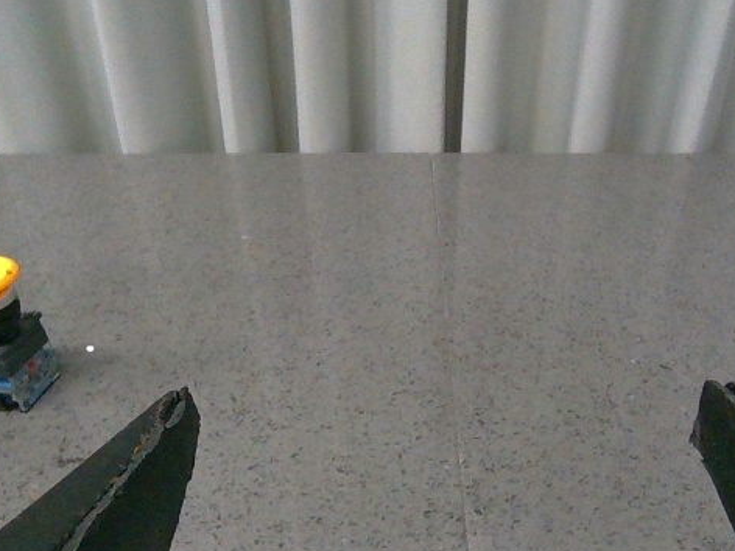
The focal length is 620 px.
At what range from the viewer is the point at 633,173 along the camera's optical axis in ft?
1.979

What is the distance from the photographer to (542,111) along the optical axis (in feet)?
2.204

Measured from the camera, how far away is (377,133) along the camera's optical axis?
691 mm

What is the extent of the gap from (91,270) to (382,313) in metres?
0.222

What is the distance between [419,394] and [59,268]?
11.56 inches

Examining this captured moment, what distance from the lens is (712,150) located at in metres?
0.692

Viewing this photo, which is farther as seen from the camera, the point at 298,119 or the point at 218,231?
the point at 298,119

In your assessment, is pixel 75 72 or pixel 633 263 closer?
pixel 633 263

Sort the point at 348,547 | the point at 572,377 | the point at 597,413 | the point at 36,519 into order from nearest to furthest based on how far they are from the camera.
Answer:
the point at 36,519 → the point at 348,547 → the point at 597,413 → the point at 572,377

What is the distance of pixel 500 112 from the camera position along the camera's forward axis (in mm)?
652

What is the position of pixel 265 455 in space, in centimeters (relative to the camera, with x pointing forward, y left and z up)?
(30.2, 4.9, -8.7)

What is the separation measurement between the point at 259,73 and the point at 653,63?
420mm

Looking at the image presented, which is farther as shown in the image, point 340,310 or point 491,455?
point 340,310

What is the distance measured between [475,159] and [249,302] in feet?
1.068

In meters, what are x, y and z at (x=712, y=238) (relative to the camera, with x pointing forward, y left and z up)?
(0.486, -0.275, 0.029)

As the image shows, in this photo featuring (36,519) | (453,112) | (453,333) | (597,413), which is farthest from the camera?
(453,112)

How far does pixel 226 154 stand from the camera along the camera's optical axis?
2.197 feet

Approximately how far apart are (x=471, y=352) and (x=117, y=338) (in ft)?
0.710

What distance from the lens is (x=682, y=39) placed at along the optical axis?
0.630 m

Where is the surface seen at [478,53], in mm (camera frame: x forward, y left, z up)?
(618, -112, 224)

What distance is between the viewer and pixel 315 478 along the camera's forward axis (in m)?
0.290

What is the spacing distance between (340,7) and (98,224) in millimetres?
315

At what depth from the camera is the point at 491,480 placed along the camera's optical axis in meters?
0.287
